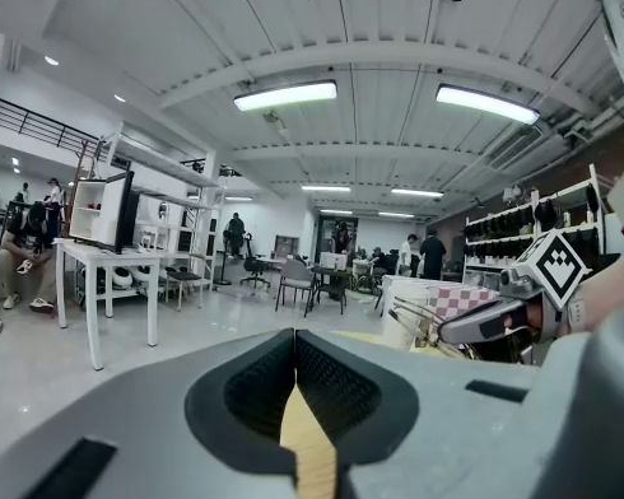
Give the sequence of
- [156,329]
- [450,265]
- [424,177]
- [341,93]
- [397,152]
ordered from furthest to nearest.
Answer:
[450,265]
[424,177]
[397,152]
[341,93]
[156,329]

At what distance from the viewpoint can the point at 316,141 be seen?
3181mm

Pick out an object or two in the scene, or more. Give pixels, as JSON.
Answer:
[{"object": "glasses", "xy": [429, 326]}]

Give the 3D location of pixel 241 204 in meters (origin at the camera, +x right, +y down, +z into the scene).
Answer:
(-1.984, -1.276, 5.091)

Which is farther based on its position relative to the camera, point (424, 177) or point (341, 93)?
point (424, 177)

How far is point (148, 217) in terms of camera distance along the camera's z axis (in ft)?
15.046

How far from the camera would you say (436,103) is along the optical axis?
1817 mm

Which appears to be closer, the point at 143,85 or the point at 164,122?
the point at 143,85

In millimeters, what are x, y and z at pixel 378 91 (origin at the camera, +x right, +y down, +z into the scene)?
(841, -1858, 1832)

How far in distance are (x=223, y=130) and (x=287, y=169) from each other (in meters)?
1.870

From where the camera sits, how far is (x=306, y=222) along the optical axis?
4.804 metres

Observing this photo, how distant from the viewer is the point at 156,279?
3.863 ft

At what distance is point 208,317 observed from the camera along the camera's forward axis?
6.506 ft

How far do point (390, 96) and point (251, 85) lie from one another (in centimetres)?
172.4

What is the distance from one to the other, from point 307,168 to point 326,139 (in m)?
1.186

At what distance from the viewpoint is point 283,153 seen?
11.180ft

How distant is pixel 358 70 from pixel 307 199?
3284mm

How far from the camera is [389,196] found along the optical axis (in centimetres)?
483.5
